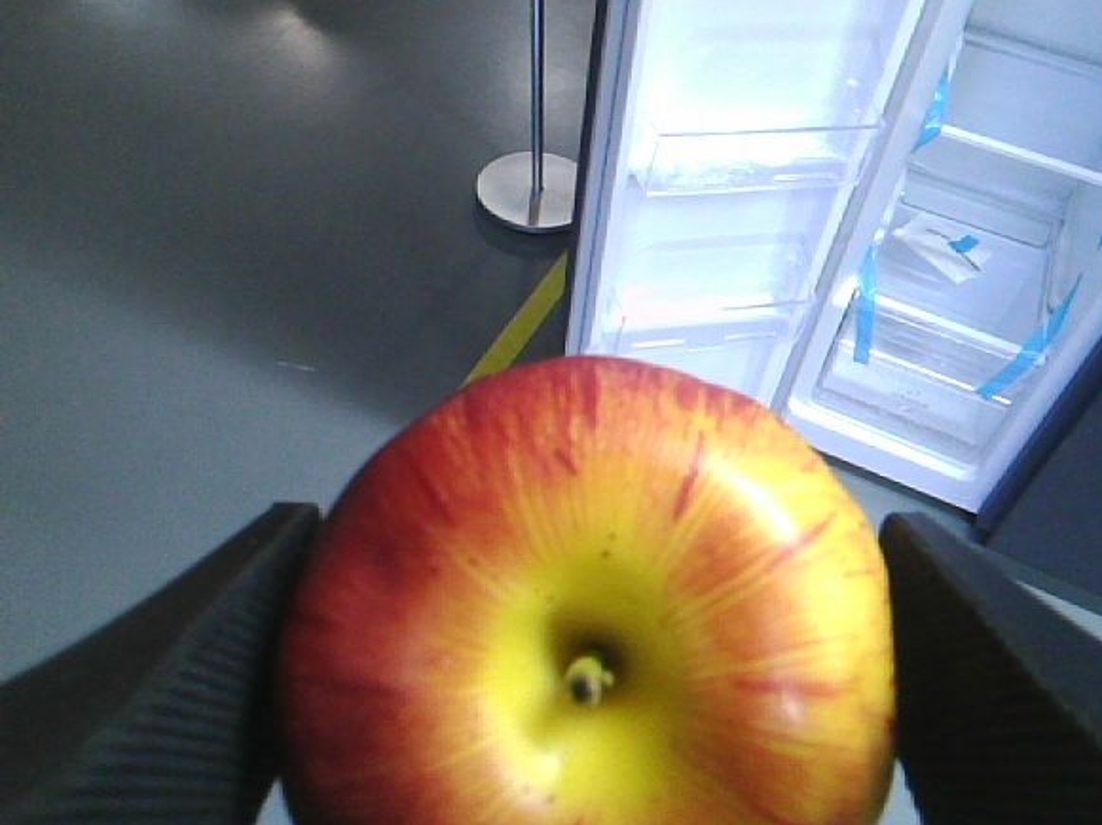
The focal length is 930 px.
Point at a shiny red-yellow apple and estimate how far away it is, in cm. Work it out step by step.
Pixel: (590, 581)
Edges: (296, 591), (886, 591)
Apparent span = 886 - 296 = 590 px
Actual span: about 6.3 cm
Depth = focal length * actual span / apparent span = 930 * 6.3 / 590 = 9.9 cm
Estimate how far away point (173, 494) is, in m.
1.50
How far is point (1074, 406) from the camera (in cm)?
131.5
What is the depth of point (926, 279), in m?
1.51
